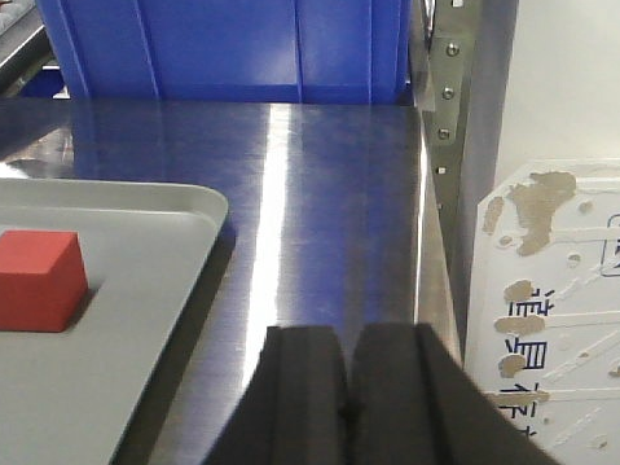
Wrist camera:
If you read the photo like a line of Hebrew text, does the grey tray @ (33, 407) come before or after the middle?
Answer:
after
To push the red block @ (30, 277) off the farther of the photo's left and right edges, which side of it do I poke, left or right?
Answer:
left
